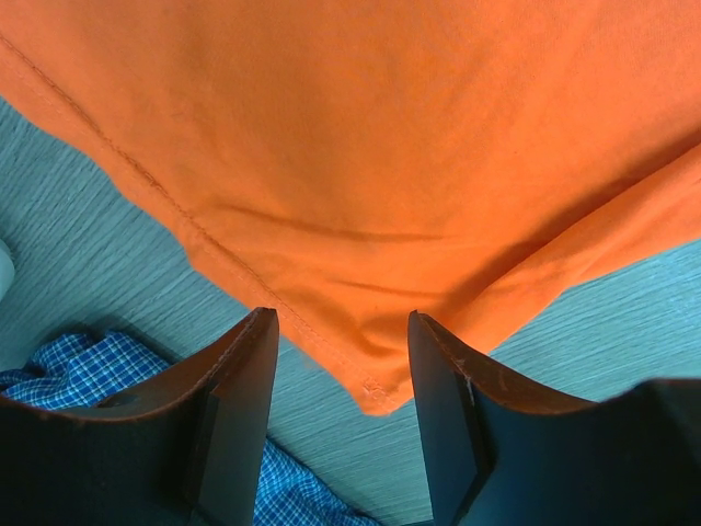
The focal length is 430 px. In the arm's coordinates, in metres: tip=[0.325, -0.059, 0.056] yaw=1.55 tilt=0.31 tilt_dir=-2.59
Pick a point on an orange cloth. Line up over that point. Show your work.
Orange cloth: at (358, 163)
Where the gripper would land: (359, 251)
Gap right in the picture: about -0.001 m
Gap up in the picture: about 0.040 m
Picture right, in the arm's axes = (cos(yaw), sin(yaw)) = (cos(1.55), sin(1.55)) = (0.021, 1.000)
Picture up, in the arm's axes = (-sin(yaw), cos(yaw)) = (-1.000, 0.021)
Move = gap right * picture right + gap up * picture up = -0.001 * (0.021, 1.000) + 0.040 * (-1.000, 0.021) = (-0.040, 0.000) m
Goal = tip + move = (0.325, -0.059) + (-0.040, 0.000) = (0.285, -0.059) m
Length of the move = sqrt((-0.040)^2 + 0.000^2) = 0.040 m
Already lined up (within 0.02 m)? 0.040 >= 0.02, so no
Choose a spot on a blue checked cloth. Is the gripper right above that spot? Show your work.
Blue checked cloth: at (73, 372)
Where the gripper would land: (359, 251)
Gap right in the picture: about -0.140 m
Gap up in the picture: about -0.066 m
Picture right, in the arm's axes = (cos(yaw), sin(yaw)) = (cos(1.55), sin(1.55)) = (0.021, 1.000)
Picture up, in the arm's axes = (-sin(yaw), cos(yaw)) = (-1.000, 0.021)
Move = gap right * picture right + gap up * picture up = -0.140 * (0.021, 1.000) + (-0.066) * (-1.000, 0.021) = (0.063, -0.141) m
Goal = tip + move = (0.325, -0.059) + (0.063, -0.141) = (0.388, -0.200) m
Length of the move = sqrt(0.063^2 + (-0.141)^2) = 0.154 m
Lined up (within 0.02 m)? 0.154 >= 0.02, so no
